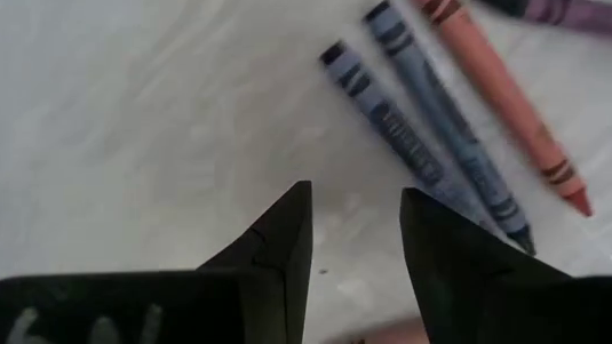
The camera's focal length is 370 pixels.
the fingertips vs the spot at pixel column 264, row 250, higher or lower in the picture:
higher
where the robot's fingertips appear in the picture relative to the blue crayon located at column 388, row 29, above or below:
below
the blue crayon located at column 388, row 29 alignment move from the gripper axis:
right by 0.8 cm; up by 4.8 cm
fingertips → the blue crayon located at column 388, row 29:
5.2 cm
